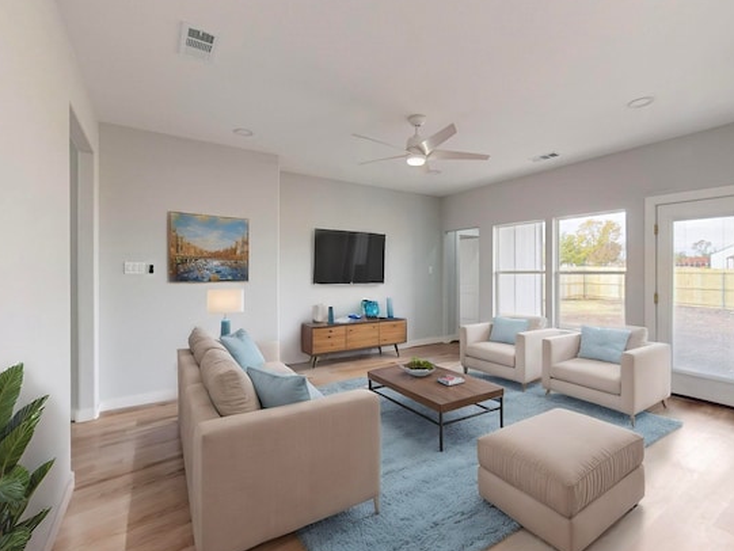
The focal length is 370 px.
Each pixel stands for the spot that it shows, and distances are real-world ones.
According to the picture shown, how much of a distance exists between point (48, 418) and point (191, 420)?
0.66 metres

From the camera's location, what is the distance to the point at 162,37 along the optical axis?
2279 millimetres

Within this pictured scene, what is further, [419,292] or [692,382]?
[419,292]

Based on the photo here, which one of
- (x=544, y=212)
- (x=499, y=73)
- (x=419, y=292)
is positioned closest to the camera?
(x=499, y=73)

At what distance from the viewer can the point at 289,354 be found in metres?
5.34

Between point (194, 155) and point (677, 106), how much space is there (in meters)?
4.59

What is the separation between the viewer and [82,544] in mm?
1890

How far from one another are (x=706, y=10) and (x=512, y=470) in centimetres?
267

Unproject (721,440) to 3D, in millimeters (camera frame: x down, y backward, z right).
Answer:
(1291, -2904, 2778)

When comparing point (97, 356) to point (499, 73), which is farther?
point (97, 356)

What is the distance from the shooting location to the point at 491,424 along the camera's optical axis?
320cm

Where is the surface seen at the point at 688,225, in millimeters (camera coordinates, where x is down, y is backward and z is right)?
(-517, -3828, 3347)

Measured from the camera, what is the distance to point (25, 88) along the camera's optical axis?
61.9 inches

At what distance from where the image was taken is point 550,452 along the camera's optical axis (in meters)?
1.86

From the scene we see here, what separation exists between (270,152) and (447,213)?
3541 millimetres

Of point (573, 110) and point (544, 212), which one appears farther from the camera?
point (544, 212)

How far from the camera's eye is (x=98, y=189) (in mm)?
3557

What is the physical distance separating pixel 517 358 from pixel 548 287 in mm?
1578

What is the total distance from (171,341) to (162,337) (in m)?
0.10

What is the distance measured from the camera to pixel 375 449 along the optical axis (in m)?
2.02

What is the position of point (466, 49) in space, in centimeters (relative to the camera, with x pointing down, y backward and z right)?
(-143, -234, 63)

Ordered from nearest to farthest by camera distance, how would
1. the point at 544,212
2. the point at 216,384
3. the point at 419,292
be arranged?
1. the point at 216,384
2. the point at 544,212
3. the point at 419,292

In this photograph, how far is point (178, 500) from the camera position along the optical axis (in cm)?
223
